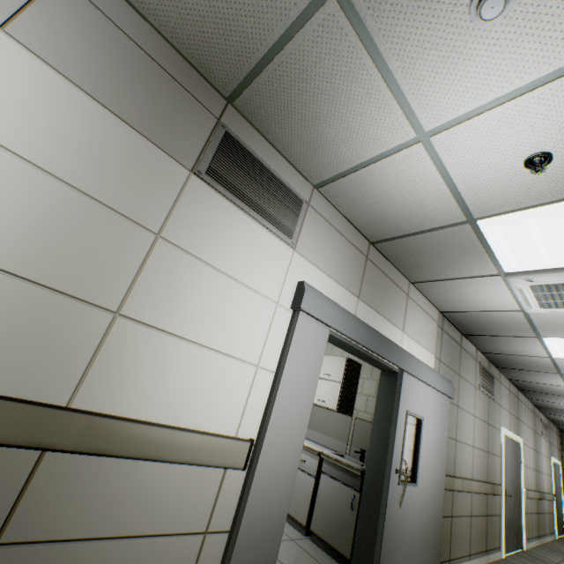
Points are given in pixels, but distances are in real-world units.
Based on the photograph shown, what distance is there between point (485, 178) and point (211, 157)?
6.48 ft

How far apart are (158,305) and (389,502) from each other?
300 cm

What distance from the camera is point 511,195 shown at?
211 cm

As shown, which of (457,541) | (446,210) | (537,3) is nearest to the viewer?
(537,3)

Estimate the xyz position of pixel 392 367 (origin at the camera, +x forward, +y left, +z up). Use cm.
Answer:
(321, -126, -98)

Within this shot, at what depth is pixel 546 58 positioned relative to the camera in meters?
1.37

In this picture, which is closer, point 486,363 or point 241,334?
point 241,334

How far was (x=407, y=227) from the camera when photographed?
2.78 meters

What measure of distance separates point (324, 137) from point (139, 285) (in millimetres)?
1668

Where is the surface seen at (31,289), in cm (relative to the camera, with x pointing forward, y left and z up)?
(128, 114, -3)

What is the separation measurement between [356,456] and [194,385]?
334cm

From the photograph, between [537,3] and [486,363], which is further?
[486,363]

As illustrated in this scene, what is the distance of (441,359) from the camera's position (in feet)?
13.9

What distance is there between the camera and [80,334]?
4.55 feet

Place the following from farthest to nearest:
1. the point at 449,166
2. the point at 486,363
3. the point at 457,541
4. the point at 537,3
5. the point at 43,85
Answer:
the point at 486,363, the point at 457,541, the point at 449,166, the point at 43,85, the point at 537,3

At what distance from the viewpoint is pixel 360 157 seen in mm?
2191

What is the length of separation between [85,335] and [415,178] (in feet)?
8.01

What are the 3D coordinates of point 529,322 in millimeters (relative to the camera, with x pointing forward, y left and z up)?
(3824, -3352, -544)

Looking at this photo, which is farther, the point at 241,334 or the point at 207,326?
the point at 241,334

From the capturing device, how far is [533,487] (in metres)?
7.24

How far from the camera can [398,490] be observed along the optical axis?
296 cm

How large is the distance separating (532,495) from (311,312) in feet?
29.4

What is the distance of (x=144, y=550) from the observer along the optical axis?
1.47m
